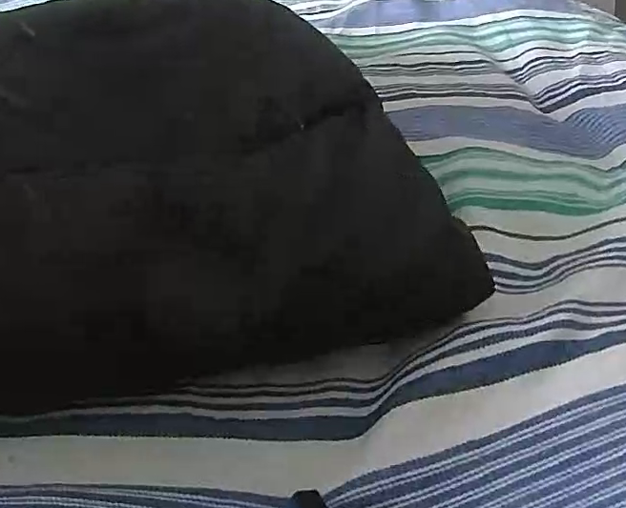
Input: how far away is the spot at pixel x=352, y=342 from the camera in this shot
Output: 149 millimetres.
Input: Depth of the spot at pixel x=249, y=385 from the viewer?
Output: Depth: 144 millimetres.
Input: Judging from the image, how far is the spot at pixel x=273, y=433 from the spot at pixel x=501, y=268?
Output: Looks like 82 millimetres.
